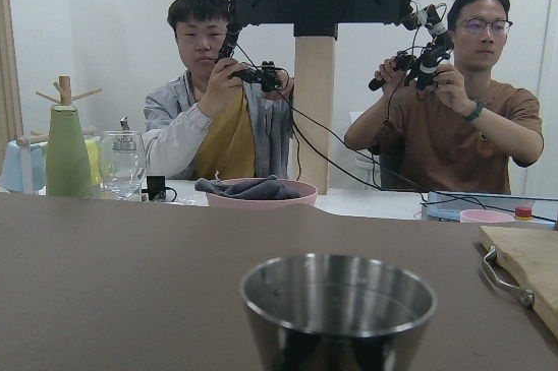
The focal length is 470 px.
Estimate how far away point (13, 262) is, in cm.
44.5
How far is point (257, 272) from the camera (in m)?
0.127
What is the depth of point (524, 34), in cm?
220.1
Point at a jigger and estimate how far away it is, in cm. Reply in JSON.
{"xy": [338, 321], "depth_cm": 13.5}
